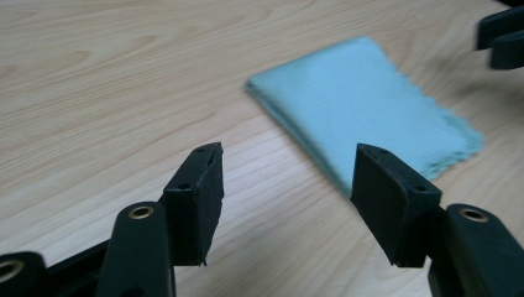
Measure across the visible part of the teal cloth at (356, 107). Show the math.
Real span ≈ 11.9 cm
Endpoints: (305, 56), (426, 178)
Span in the image = √((426 − 305)² + (178 − 56)²) = 172 px
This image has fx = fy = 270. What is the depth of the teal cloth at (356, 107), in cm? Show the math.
Distance from the camera = focal length × real span ÷ span in the image = 270 × 11.9 ÷ 172 = 18.7 cm
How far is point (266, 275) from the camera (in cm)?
12.1
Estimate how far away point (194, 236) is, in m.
0.073
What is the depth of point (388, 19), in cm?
29.6
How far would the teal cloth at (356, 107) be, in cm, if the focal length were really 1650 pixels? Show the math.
Distance from the camera = focal length × real span ÷ span in the image = 1650 × 11.9 ÷ 172 = 114.2 cm
